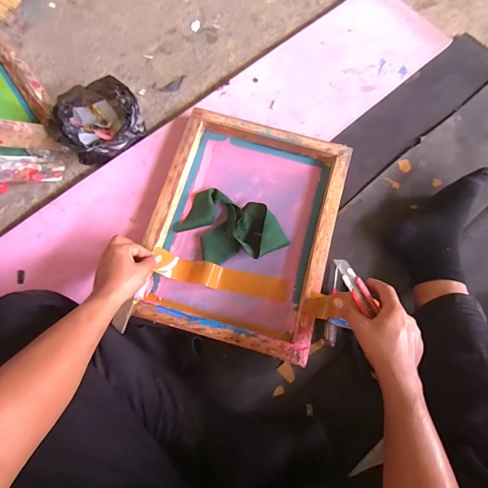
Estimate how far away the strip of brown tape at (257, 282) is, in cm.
65.3
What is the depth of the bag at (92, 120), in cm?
72.5
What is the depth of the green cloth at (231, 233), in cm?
69.6
